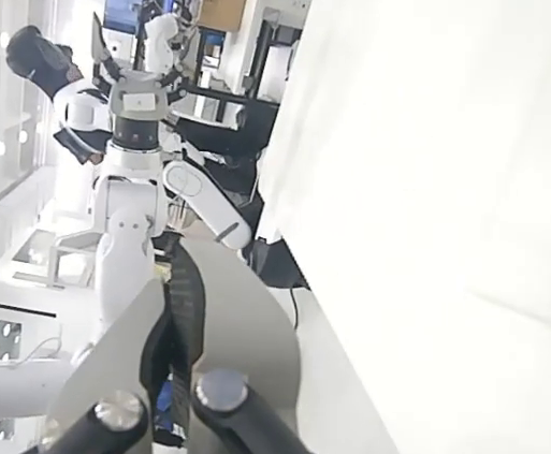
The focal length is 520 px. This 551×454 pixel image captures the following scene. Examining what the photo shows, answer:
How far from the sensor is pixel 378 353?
0.334m

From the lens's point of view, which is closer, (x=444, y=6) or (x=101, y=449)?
(x=101, y=449)

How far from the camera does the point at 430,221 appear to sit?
12.76 inches

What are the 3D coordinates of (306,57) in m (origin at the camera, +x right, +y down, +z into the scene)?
(0.036, -0.218, 0.691)

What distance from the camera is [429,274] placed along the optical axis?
1.007ft

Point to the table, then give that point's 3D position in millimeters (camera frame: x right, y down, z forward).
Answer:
[505, 62], at (118, -84, 299)

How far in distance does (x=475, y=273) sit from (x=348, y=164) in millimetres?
223

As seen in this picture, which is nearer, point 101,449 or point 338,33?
point 101,449

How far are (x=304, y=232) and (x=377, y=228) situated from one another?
0.547 feet

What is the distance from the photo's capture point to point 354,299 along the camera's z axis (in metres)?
0.390

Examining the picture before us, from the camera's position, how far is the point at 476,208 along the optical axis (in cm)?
28.4

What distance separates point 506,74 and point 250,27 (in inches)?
57.86

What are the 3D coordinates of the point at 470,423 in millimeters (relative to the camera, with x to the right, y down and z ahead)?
(90, 94, 241)

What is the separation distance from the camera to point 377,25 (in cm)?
48.1

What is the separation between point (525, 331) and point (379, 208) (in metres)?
0.177

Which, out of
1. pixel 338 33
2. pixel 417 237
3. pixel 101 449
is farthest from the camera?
pixel 338 33

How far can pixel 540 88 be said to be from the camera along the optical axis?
0.267 meters

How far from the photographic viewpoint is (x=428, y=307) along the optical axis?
29.9cm
